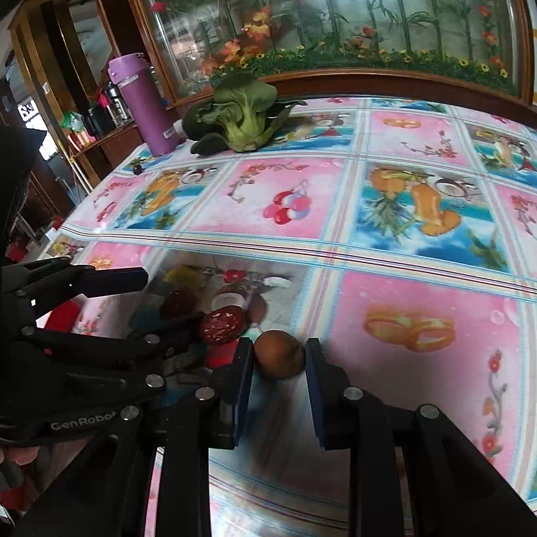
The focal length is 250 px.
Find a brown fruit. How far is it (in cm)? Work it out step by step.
Position in the image: (278, 351)
Endpoints: (257, 361), (301, 346)
Span in pixels = √((301 - 257)² + (361 - 346)²) = 46 px
Real span ≈ 2.2 cm
Distance = focal length · real span / span in pixels = 250 · 2.2 / 46 = 12.0 cm
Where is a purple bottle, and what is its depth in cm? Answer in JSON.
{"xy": [156, 136], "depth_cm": 37.2}
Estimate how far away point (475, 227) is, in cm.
15.5
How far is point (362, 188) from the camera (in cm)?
20.5
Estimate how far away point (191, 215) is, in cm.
23.5
